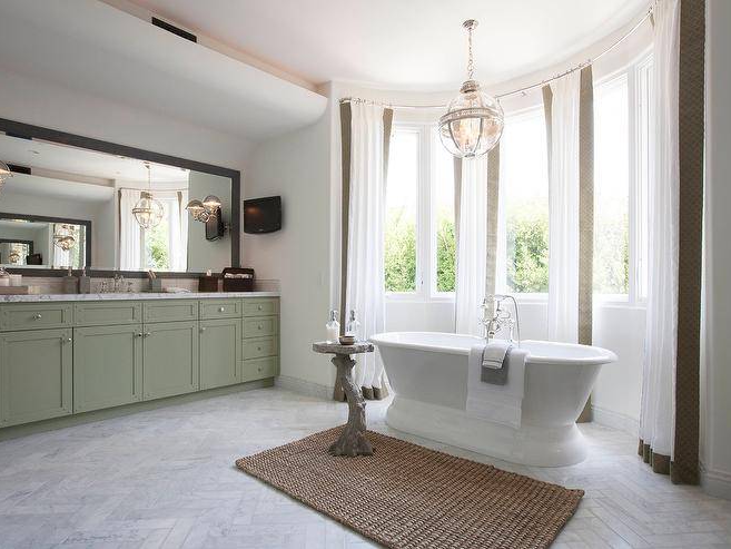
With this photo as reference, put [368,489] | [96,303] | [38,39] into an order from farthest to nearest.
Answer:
[96,303], [38,39], [368,489]

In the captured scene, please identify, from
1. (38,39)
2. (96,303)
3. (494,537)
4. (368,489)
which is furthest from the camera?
(96,303)

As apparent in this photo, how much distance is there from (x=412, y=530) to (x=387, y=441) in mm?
1126

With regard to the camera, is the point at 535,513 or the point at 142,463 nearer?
the point at 535,513

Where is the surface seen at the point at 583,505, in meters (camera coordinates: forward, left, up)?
(2.23, -1.07, -1.13)

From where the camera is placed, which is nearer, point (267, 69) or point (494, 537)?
point (494, 537)

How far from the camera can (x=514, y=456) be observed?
2.75 metres

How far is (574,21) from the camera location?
3.29 meters

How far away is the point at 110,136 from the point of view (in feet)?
12.7

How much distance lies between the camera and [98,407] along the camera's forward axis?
133 inches

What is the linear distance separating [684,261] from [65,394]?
4092 mm

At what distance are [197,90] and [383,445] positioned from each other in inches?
119

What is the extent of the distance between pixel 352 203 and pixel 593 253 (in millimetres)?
2053

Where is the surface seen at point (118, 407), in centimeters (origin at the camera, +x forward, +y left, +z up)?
(356, 198, -106)

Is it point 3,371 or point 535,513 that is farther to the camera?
point 3,371

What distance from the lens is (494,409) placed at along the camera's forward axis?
2.78 m

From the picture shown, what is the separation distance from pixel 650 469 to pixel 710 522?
608 millimetres

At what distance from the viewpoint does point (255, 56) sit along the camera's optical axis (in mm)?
3826

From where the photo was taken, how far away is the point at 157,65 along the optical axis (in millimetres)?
3137

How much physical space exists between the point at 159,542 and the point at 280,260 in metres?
3.06

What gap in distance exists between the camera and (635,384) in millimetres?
3282

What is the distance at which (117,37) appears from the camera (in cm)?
287

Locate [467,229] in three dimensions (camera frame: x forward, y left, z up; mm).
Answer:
(4137, -934, 407)
